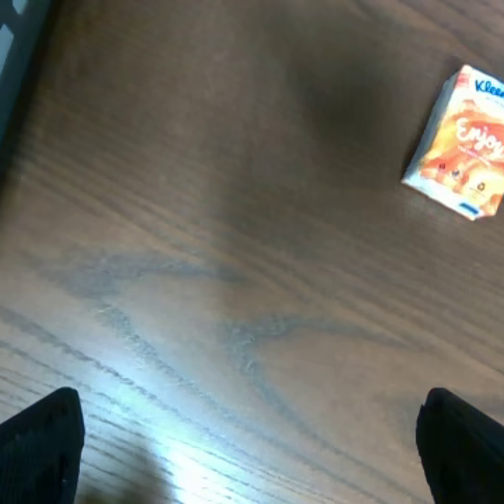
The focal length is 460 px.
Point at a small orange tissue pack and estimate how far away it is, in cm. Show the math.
Position in the image: (464, 161)
Edges: (445, 204), (499, 81)
Size in pixels = √((499 − 445)² + (204 − 81)²) = 134 px
Actual size ≈ 7.5 cm
Distance = focal length × actual size ÷ size in pixels = 460 × 7.5 ÷ 134 = 25.7 cm
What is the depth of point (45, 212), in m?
0.261
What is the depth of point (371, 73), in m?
0.281
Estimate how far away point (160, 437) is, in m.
0.255
